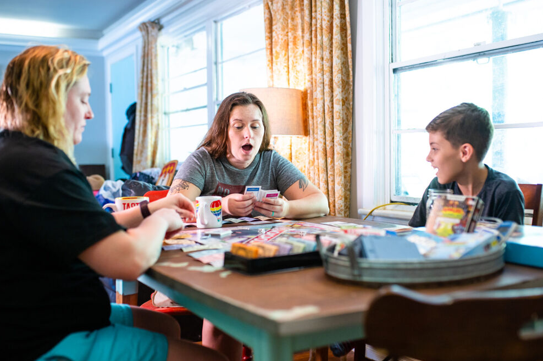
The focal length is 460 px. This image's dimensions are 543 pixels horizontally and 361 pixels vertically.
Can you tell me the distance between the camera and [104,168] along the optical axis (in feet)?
24.4

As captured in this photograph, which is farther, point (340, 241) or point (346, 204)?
point (346, 204)

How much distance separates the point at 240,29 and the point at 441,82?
2369 mm

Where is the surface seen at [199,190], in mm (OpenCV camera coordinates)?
(-312, 45, 2006)

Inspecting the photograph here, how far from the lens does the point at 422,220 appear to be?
1.62m

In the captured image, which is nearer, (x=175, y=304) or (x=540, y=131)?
(x=175, y=304)

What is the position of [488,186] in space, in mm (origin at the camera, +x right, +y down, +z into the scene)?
(656, 18, 1402)

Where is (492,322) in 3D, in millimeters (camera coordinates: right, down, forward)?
(317, 204, 664)

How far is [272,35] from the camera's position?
11.7 ft

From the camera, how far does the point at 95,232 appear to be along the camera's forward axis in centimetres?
89

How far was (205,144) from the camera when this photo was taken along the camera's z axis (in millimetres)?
2214

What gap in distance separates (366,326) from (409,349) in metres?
0.07

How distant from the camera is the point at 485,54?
2.37 metres

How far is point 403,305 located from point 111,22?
6.94 meters

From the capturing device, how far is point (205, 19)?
475 centimetres

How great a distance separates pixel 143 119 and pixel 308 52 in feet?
10.4

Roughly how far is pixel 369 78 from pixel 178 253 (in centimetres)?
206

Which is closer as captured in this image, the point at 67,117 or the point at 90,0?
the point at 67,117

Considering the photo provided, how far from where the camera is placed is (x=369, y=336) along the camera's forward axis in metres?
0.66

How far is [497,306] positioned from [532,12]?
6.58ft

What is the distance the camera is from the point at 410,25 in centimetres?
276

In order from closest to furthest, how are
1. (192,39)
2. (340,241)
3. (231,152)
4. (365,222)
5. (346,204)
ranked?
(340,241) → (365,222) → (231,152) → (346,204) → (192,39)

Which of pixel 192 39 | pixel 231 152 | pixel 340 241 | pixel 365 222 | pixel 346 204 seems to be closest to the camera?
pixel 340 241
